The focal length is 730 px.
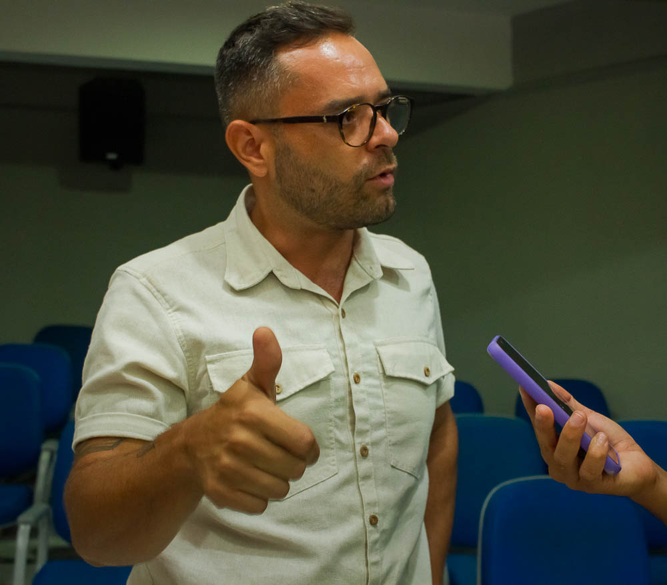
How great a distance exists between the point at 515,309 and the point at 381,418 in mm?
3309

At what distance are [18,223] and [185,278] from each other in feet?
17.2

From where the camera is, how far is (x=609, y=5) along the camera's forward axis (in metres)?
3.79

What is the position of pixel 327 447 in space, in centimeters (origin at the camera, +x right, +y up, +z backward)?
(-1, -26, -122)

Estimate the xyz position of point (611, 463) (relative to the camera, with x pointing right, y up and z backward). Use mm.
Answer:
(417, -257, -1090)

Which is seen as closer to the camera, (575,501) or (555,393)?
(555,393)

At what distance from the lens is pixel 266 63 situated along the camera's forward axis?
1310mm

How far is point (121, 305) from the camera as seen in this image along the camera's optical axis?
116 cm

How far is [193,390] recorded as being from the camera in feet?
3.90

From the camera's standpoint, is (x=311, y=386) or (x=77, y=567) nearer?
(x=311, y=386)

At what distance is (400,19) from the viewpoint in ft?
13.6

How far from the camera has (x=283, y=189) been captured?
1321mm

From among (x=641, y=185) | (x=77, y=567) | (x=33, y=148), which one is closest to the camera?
(x=77, y=567)

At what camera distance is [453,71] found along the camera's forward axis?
4.28m

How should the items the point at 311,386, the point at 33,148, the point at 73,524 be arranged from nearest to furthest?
the point at 73,524, the point at 311,386, the point at 33,148

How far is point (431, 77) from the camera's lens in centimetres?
423

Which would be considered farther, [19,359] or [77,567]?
[19,359]

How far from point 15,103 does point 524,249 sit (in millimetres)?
4205

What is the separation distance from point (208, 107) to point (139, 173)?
0.80 meters

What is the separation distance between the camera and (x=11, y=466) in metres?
3.27

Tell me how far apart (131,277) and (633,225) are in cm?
319

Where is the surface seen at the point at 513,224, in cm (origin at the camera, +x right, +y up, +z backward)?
(110, 42, -444)

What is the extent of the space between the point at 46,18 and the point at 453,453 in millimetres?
3272
